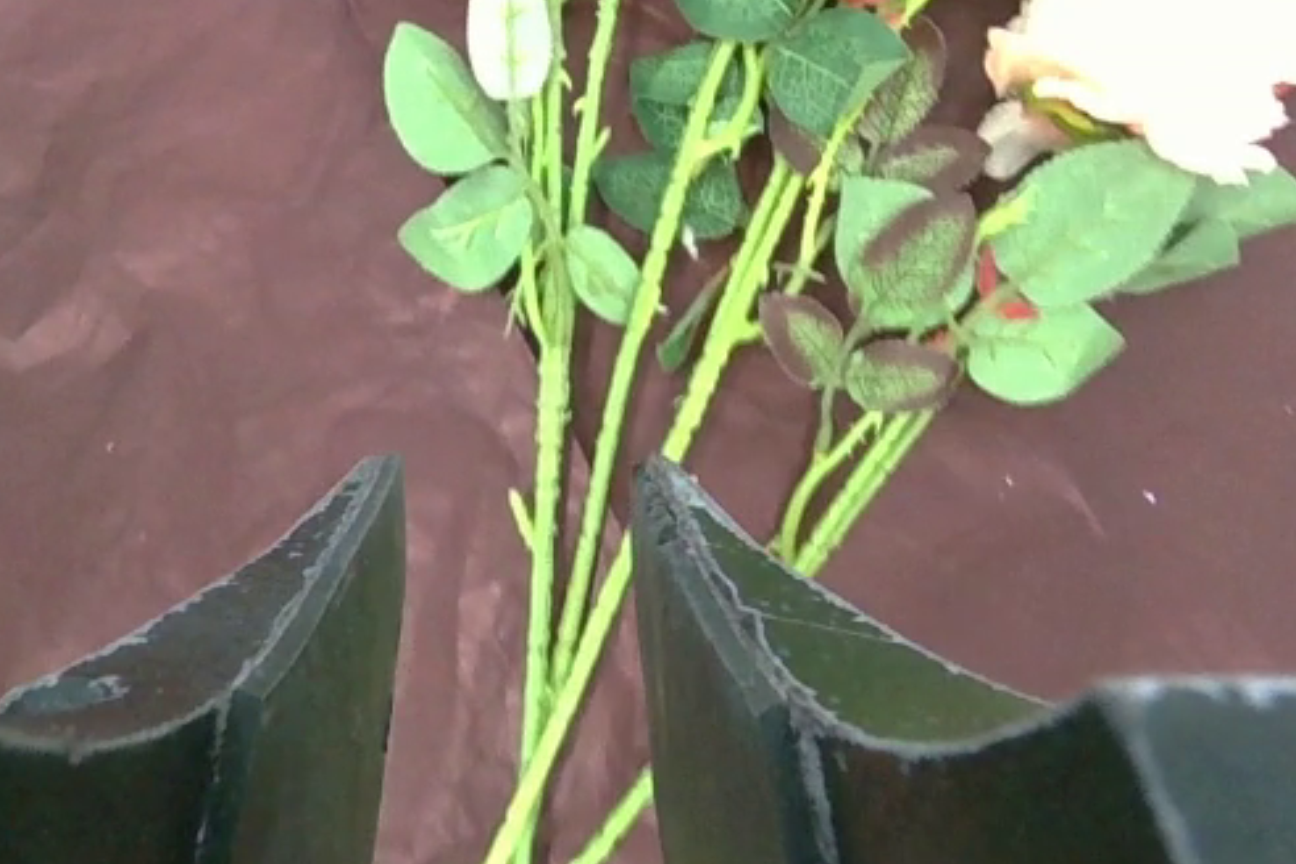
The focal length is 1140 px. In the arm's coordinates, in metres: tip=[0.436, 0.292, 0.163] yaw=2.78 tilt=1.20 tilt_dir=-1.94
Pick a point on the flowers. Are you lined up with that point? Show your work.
Flowers: pixel (786, 56)
Where the gripper would land if lowered vertically: (515, 592)
Gap right in the image ≈ 0.070 m
Gap up in the image ≈ 0.129 m
Image right, in the arm's axes = (cos(yaw), sin(yaw)) = (cos(2.78), sin(2.78)) = (-0.935, 0.354)
Image up, in the arm's axes = (-sin(yaw), cos(yaw)) = (-0.354, -0.935)
Move = gap right * image right + gap up * image up = 0.070 * (-0.935, 0.354) + 0.129 * (-0.354, -0.935) = (-0.111, -0.096) m
Target = tip + move = (0.436, 0.292) + (-0.111, -0.096) = (0.325, 0.196) m
Distance to move = sqrt((-0.111)^2 + (-0.096)^2) = 0.147 m
Lined up (within 0.02 m)? 0.147 >= 0.02, so no
